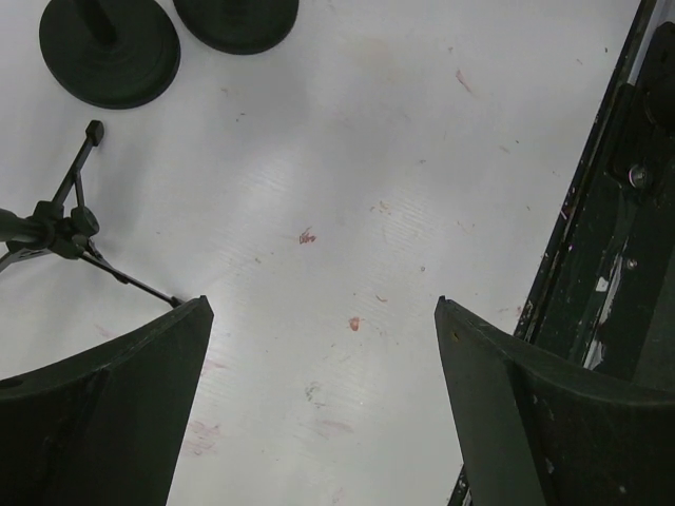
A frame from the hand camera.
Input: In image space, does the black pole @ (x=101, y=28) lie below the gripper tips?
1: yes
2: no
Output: 2
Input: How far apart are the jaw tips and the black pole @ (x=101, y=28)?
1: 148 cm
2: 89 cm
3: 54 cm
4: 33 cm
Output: 4
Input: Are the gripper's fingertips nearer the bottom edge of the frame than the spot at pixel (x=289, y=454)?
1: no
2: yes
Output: 1
